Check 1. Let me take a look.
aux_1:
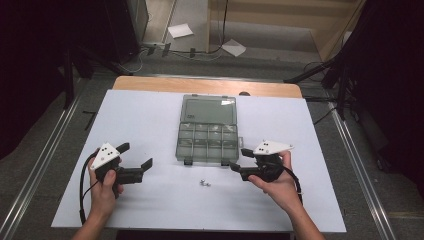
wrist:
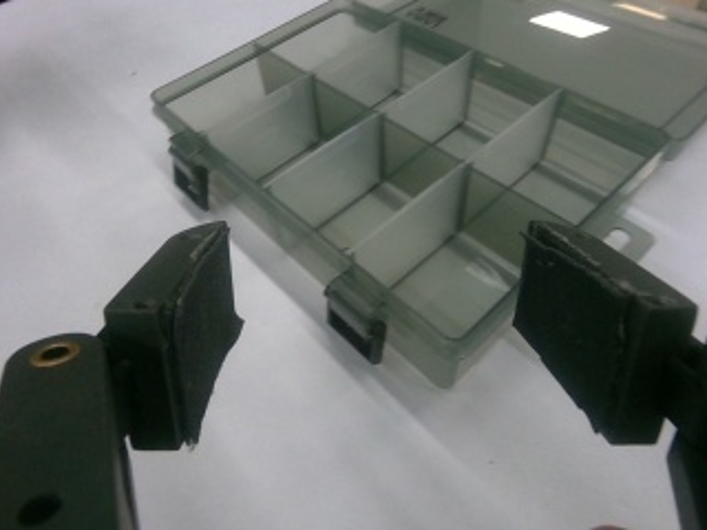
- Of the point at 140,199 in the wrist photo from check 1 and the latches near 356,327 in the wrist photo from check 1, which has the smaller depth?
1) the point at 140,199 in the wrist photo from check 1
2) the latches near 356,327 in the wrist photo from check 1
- 2
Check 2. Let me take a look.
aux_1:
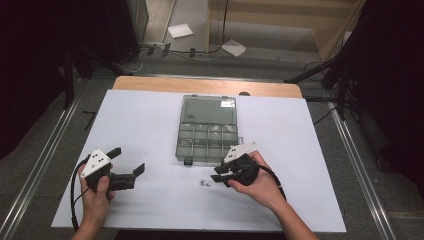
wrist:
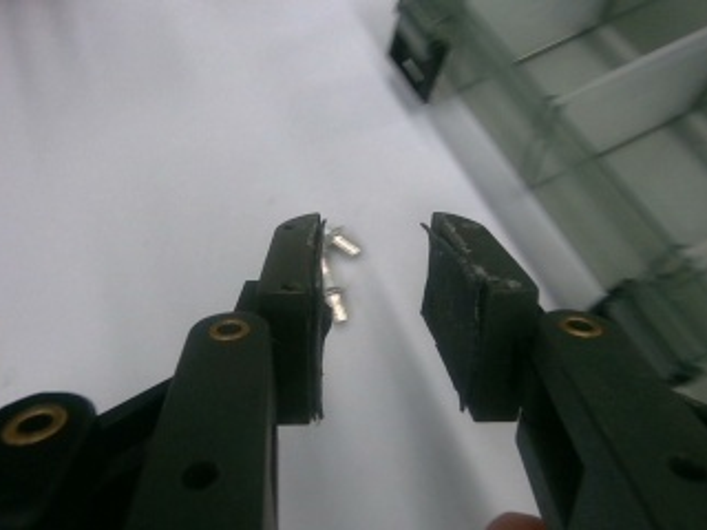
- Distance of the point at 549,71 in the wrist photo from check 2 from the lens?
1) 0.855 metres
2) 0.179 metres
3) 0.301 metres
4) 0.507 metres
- 2
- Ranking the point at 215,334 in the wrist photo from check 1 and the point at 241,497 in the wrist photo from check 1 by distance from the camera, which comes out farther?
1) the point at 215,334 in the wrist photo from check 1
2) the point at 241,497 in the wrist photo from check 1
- 2
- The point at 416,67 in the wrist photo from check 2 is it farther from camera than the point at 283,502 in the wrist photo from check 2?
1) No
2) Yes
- 2
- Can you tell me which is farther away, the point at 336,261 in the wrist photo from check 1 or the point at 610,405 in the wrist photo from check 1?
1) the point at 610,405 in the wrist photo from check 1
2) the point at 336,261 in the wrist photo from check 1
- 2
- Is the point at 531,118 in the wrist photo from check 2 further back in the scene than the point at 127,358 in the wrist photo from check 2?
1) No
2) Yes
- 1
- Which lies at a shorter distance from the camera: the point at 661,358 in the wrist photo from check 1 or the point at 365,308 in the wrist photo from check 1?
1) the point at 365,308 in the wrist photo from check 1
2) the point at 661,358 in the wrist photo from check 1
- 2
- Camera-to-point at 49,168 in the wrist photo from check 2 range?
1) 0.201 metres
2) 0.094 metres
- 1
